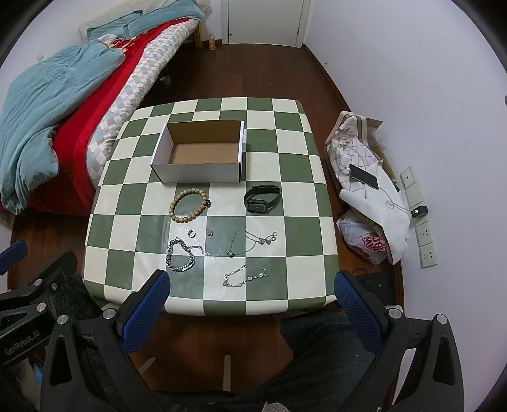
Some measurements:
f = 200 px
With an aperture of 10 centimetres, is the gripper wide enough for the black smartwatch? yes
Given the location of the black smartwatch near (254, 205), what camera-frame translation (left/right, up/down, forward/back) would bring the white cardboard box near (205, 151) to it? right by 11.6 centimetres / down by 13.4 centimetres / back by 7.2 centimetres
